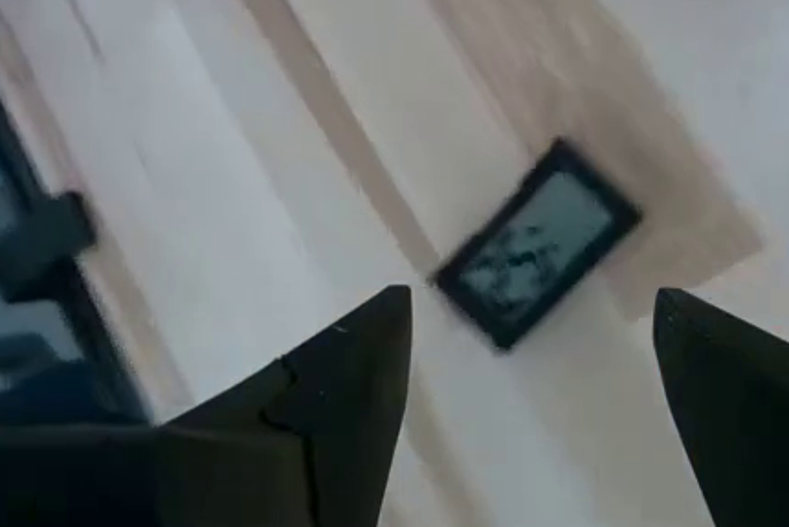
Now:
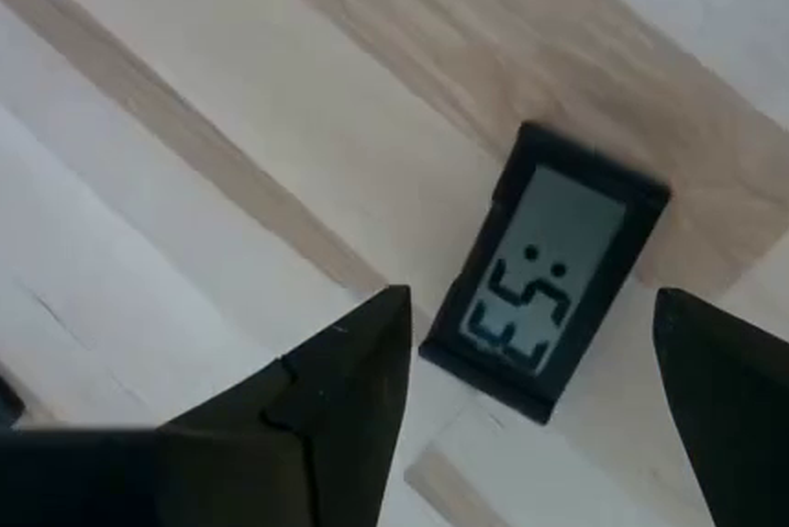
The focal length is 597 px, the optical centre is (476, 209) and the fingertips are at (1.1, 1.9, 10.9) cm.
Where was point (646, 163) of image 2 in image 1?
[632, 194]
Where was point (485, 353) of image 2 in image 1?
[473, 295]
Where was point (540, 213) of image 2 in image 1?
[548, 205]
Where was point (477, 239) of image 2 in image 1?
[499, 209]
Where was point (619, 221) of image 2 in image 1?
[602, 226]
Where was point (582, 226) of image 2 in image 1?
[575, 223]
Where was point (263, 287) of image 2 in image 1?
[323, 202]
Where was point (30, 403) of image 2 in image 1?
[103, 238]
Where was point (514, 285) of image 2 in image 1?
[513, 250]
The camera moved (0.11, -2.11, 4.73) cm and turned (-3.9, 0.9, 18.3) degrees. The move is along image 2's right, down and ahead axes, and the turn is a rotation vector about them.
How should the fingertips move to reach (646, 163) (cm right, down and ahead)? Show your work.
Same point in image 1: (632, 194)
Lens distortion: small
With the camera's turn undone = (632, 194) rotated by (3.9, -0.9, -18.3) degrees = (604, 107)
Disparity in y = 107 - 163 = -56 px
Pixels from centre = 107 - 209 = -102 px
Depth = (focal length × move down - pixels from centre × move ahead) / disparity = (597 × (-2.11) - (-102) × 4.73) / (-56) = (-1259.67 - (-482.46)) / (-56) = -777.21 / (-56) = 13.9 cm
Right of the camera = (x - centre x) × depth / focal length = (646 - 476) × 13.9 / 597 = 4.0 cm
Down from the camera = (y - centre y) × depth / focal length = (163 - 209) × 13.9 / 597 = -1.1 cm
Offset = (right, down, depth) - fingertips = (4.0, -1.1, 13.9) - (1.1, 1.9, 10.9) = (2.9, -3.0, 3.0) cm
If I closed now, would that point be between the fingertips? no
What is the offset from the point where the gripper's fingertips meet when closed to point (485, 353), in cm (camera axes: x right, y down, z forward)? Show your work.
Same point in image 1: (473, 295)
Lens distortion: small
With the camera's turn undone = (473, 295) rotated by (3.9, -0.9, -18.3) degrees = (484, 253)
Disparity in y = 253 - 353 = -100 px
Pixels from centre = 253 - 209 = 44 px
Depth = (focal length × move down - pixels from centre × move ahead) / disparity = (597 × (-2.11) - 44 × 4.73) / (-100) = (-1259.67 - 208.12) / (-100) = -1467.79 / (-100) = 14.7 cm
Right of the camera = (x - centre x) × depth / focal length = (485 - 476) × 14.7 / 597 = 0.2 cm
Down from the camera = (y - centre y) × depth / focal length = (353 - 209) × 14.7 / 597 = 3.5 cm
Offset = (right, down, depth) - fingertips = (0.2, 3.5, 14.7) - (1.1, 1.9, 10.9) = (-0.9, 1.6, 3.8) cm
If I closed now, would that point be between the fingertips? no
